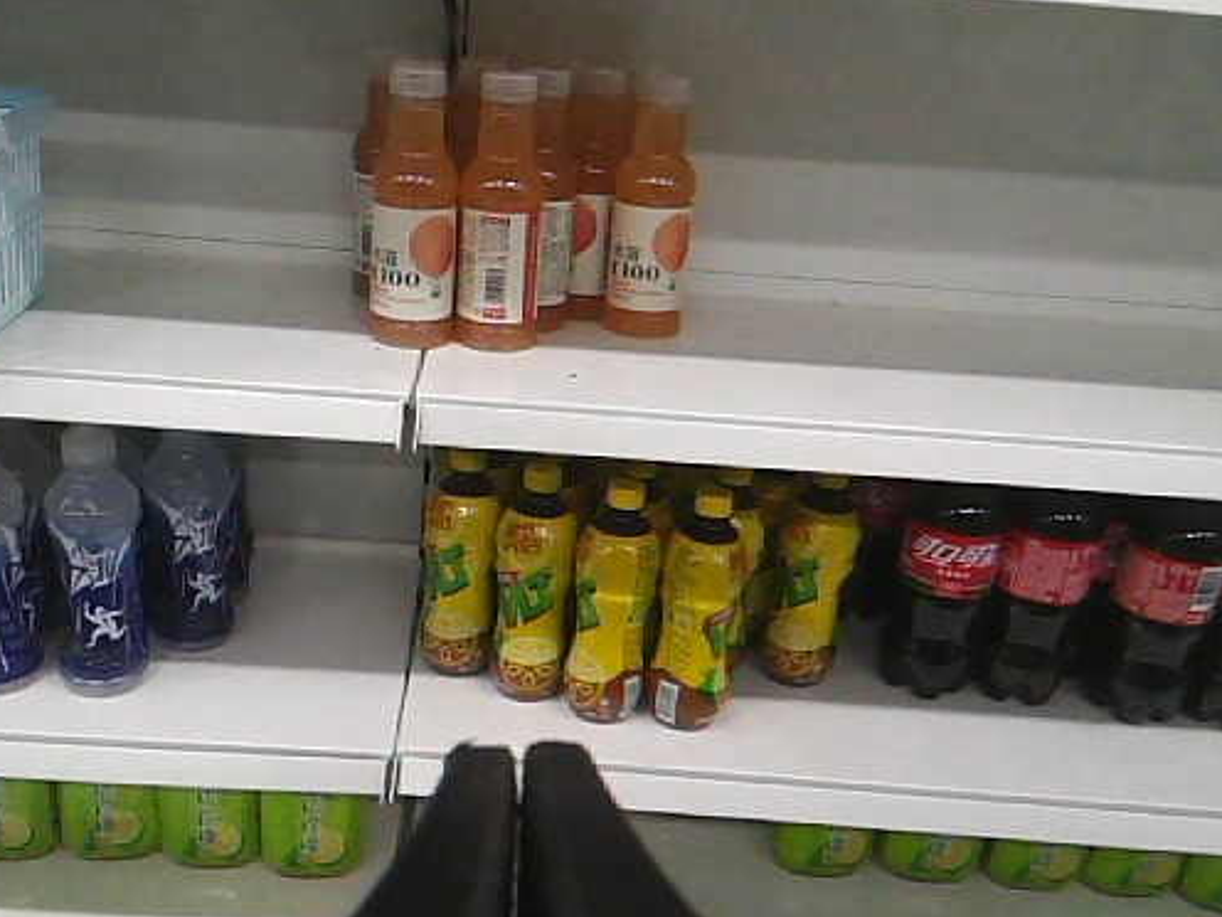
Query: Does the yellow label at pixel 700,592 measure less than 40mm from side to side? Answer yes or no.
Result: No.
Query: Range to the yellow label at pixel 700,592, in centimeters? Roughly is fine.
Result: 96
